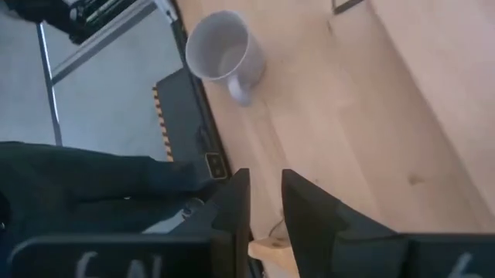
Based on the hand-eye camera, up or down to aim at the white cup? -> up
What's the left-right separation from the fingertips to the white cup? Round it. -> 2 inches left
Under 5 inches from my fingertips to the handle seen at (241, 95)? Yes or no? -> no
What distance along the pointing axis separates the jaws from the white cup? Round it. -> 15 inches
